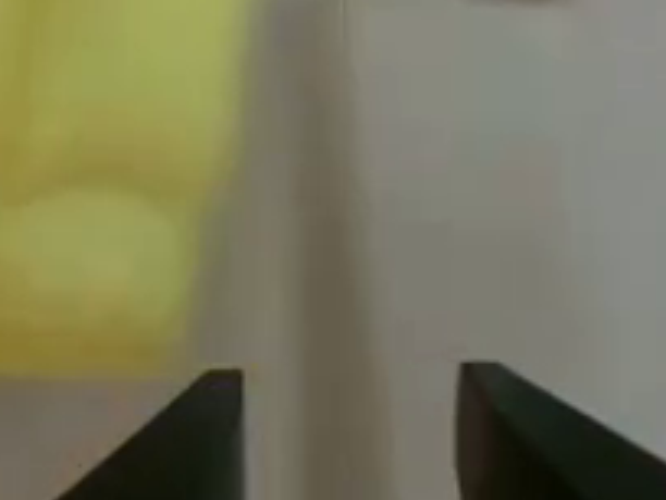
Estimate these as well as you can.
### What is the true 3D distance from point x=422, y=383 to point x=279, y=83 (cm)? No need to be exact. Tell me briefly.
Point x=422, y=383 and point x=279, y=83 sit about 5 cm from each other.

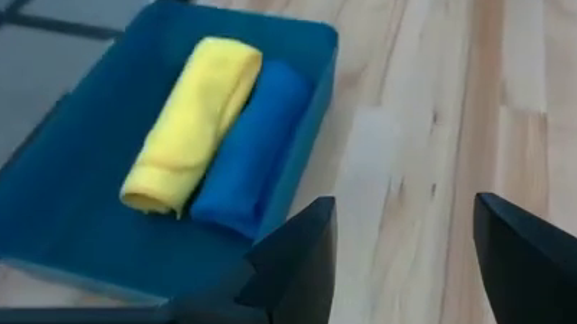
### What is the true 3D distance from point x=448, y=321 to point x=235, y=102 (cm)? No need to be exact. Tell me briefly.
Point x=448, y=321 and point x=235, y=102 sit about 24 cm from each other.

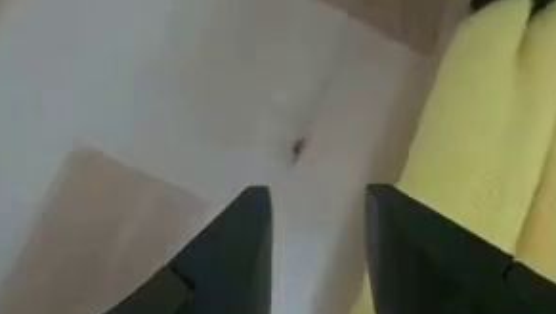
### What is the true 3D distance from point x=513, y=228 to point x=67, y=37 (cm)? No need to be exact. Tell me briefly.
Point x=513, y=228 and point x=67, y=37 sit about 14 cm from each other.

